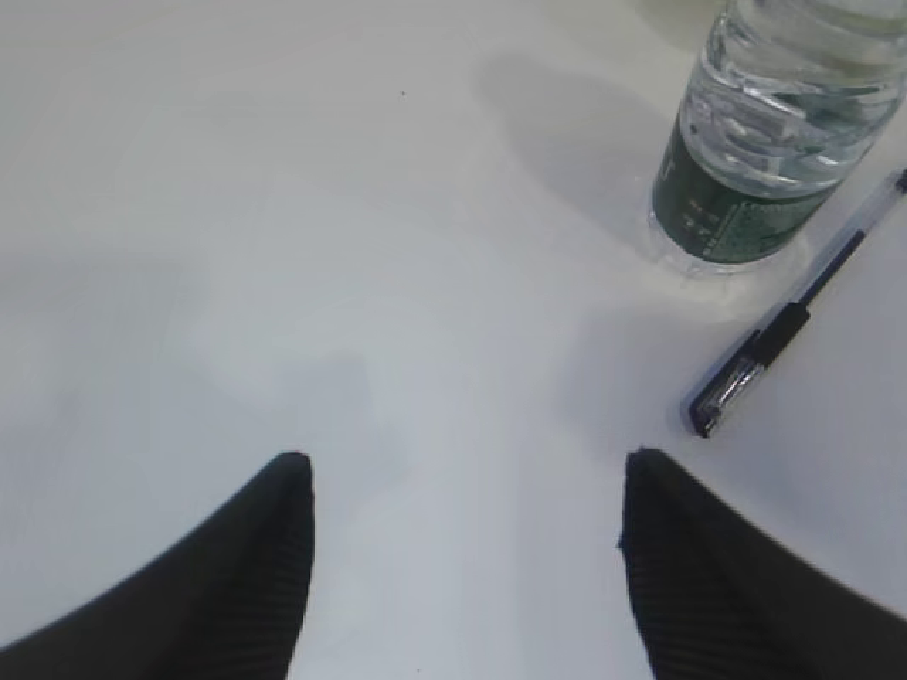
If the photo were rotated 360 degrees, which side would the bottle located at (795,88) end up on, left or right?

Right

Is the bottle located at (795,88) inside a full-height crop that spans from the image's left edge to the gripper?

No

